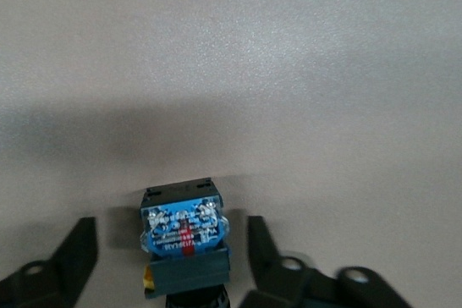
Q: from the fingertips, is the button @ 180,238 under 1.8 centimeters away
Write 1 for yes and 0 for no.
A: 0
